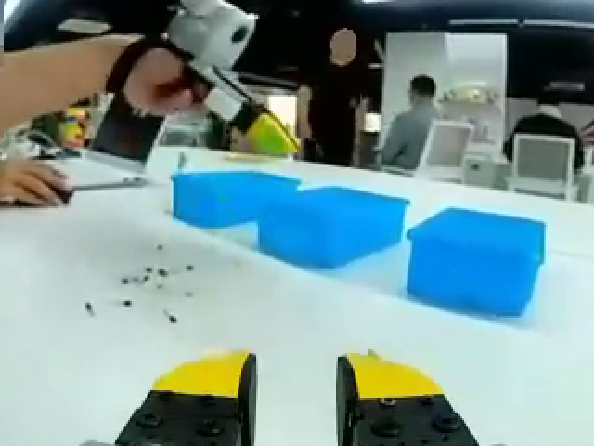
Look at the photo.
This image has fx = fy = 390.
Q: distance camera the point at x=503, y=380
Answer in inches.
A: 7.8 inches.
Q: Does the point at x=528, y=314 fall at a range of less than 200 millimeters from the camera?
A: Nope.
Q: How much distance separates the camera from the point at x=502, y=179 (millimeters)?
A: 2809 millimeters.
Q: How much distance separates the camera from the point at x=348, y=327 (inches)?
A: 10.5 inches.
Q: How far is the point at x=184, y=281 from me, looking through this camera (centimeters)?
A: 32.5 centimeters.
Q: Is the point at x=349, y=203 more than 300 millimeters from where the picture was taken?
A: Yep.
